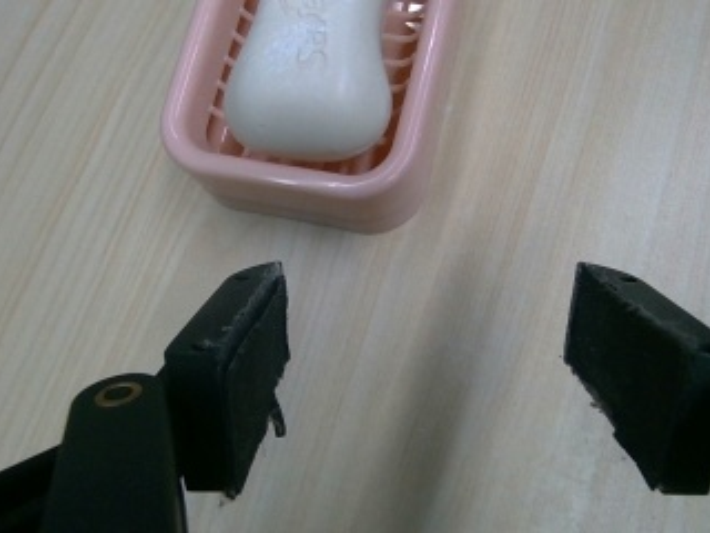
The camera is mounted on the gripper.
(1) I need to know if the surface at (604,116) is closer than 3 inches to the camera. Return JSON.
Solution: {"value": false}
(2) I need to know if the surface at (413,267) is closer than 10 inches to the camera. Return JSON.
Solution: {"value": true}
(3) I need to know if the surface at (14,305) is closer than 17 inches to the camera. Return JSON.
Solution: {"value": true}
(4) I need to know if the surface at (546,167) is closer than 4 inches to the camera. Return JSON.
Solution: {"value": false}
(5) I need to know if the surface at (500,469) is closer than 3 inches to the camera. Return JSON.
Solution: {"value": false}
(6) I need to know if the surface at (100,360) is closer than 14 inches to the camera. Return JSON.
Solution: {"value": true}
